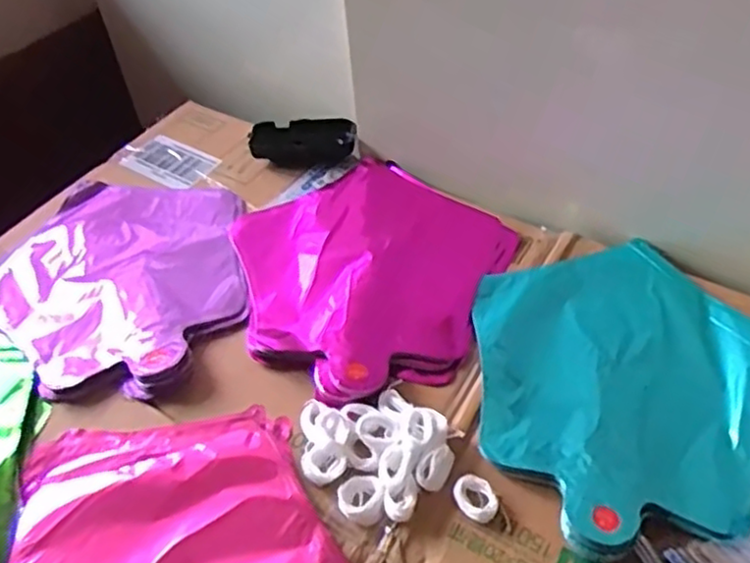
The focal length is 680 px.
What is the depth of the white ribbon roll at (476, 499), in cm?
43.6
